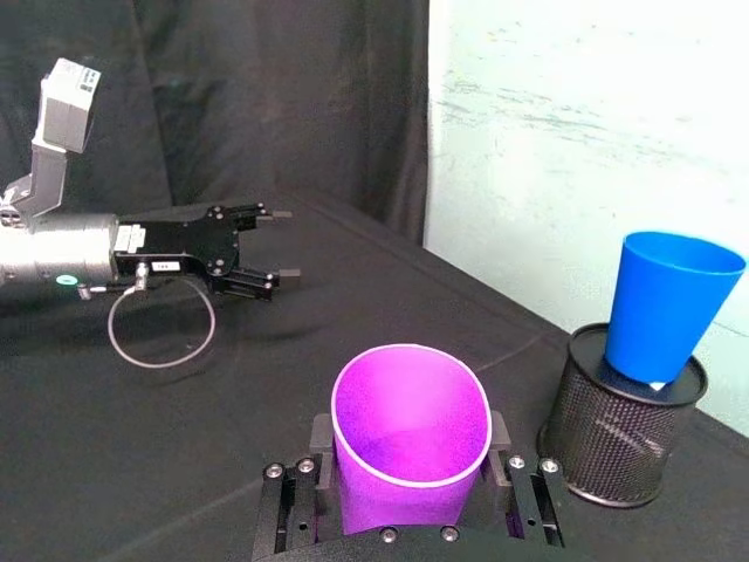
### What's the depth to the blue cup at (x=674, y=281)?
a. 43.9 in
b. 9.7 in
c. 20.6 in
b. 9.7 in

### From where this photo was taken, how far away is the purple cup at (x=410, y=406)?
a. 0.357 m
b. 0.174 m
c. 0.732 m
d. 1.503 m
b. 0.174 m

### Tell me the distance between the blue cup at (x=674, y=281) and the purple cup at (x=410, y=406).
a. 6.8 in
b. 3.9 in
a. 6.8 in

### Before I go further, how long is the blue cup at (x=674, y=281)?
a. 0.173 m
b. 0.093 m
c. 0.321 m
b. 0.093 m

